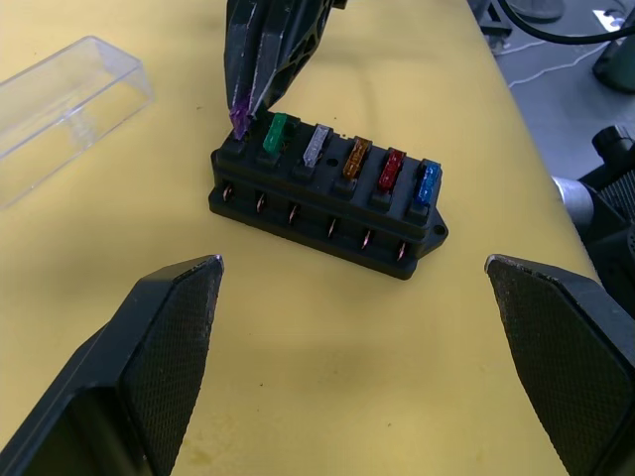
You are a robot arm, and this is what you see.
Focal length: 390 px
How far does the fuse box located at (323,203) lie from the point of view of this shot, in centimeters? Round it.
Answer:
16 centimeters, roughly.
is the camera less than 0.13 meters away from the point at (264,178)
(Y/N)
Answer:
N
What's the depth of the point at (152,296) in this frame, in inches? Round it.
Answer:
Somewhere near 3 inches.
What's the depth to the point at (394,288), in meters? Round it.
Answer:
About 0.17 meters from the camera.
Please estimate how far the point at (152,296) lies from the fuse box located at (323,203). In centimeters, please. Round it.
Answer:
Estimated: 10 centimeters.
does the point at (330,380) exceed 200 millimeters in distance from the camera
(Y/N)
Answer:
N
